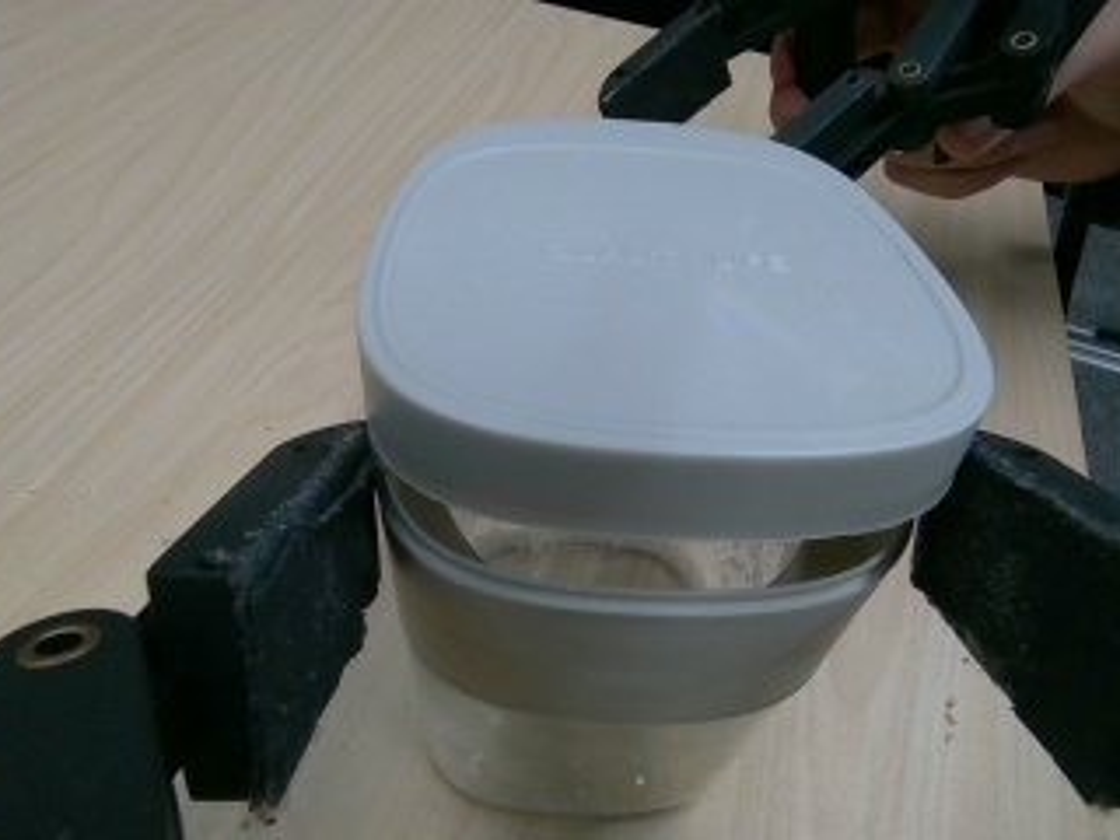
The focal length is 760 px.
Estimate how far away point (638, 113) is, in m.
0.199
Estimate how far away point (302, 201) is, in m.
0.298
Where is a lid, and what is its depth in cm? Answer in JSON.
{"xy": [677, 358], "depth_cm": 7.3}
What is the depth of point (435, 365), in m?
0.070
